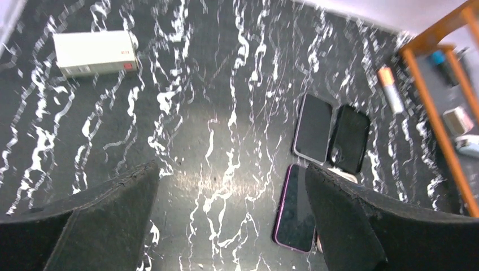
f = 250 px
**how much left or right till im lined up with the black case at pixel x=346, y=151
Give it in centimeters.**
23.2 cm right.

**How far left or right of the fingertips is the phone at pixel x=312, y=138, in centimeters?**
15.4 cm right.

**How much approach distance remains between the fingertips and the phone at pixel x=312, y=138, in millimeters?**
226 mm.

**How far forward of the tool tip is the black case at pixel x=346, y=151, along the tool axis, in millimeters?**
219 mm.

